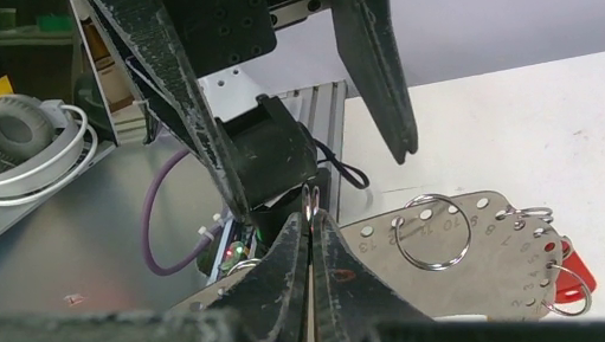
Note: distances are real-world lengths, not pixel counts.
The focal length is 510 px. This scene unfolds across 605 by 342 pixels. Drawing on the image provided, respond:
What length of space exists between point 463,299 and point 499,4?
0.615 metres

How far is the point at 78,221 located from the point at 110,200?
46mm

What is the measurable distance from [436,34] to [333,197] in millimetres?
320

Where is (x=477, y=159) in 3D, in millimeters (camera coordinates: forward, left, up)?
(533, -185, 12)

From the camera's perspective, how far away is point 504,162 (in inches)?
20.32

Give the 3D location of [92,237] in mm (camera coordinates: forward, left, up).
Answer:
(611, 248, -78)

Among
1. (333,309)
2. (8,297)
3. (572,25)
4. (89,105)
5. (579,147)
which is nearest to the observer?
(333,309)

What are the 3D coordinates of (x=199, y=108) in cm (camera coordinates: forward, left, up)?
(15.6, 3.1, 1.9)

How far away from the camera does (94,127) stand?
75.4 centimetres

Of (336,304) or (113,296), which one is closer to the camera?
(336,304)

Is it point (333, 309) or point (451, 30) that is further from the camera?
point (451, 30)

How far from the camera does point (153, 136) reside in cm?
76.0

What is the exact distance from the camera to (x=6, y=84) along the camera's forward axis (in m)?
2.483

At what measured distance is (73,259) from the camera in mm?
589

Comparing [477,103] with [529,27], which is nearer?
[477,103]

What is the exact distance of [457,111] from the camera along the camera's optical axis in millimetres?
610

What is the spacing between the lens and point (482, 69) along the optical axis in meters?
0.742

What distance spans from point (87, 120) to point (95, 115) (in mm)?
22

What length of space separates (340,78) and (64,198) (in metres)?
0.422

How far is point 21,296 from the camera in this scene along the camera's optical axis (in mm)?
562

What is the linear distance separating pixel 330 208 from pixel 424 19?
0.332 m

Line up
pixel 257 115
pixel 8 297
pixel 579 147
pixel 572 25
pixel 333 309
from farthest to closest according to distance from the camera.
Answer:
pixel 572 25 → pixel 8 297 → pixel 579 147 → pixel 257 115 → pixel 333 309

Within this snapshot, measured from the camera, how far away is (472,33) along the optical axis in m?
0.709
